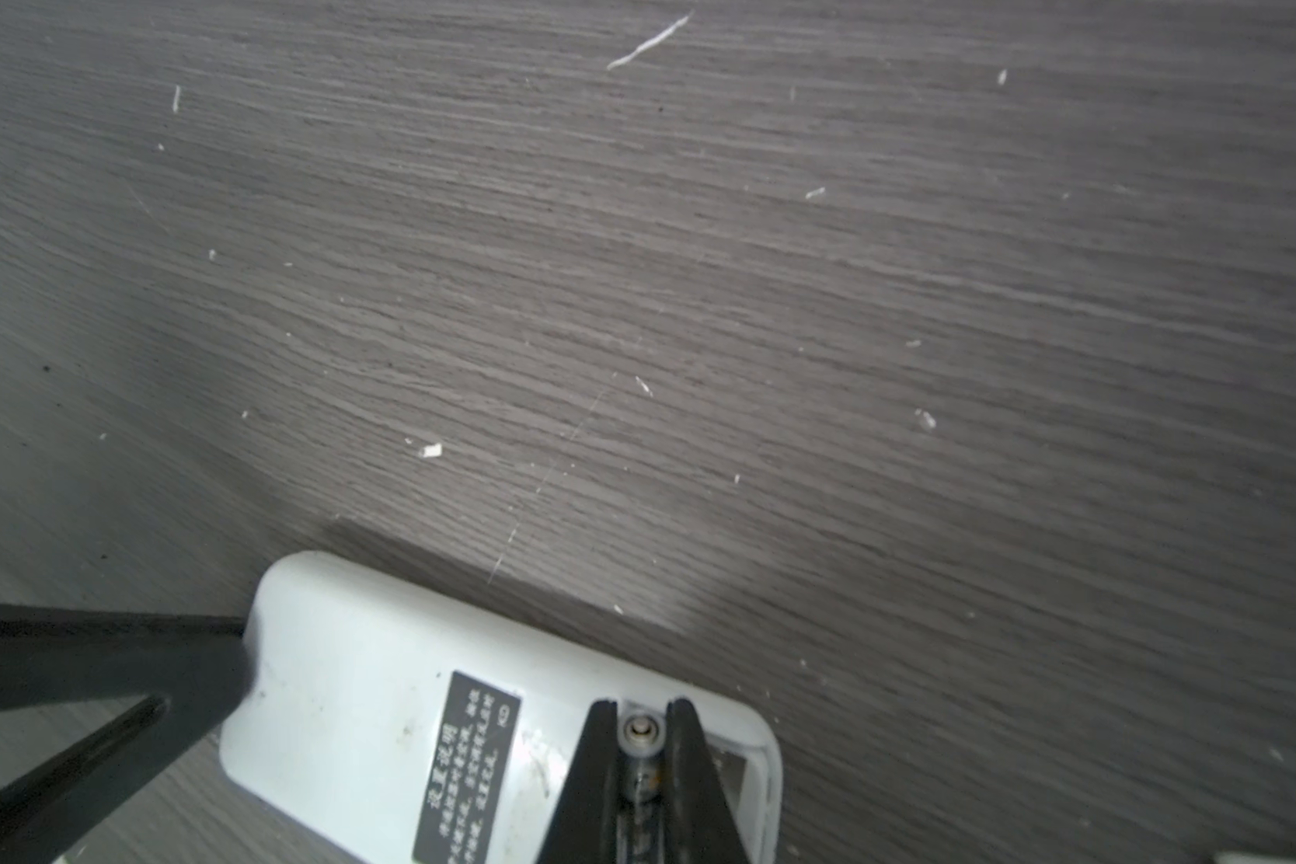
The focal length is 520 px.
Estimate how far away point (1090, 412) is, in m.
0.099
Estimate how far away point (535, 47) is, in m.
0.149
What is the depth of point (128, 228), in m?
0.195
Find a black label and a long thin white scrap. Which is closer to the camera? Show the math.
Black label: pixel (479, 715), depth ≈ 10.9 cm
Long thin white scrap: pixel (676, 26), depth ≈ 13.6 cm
Comparison: 10.9 < 13.6
Closer to the camera: black label
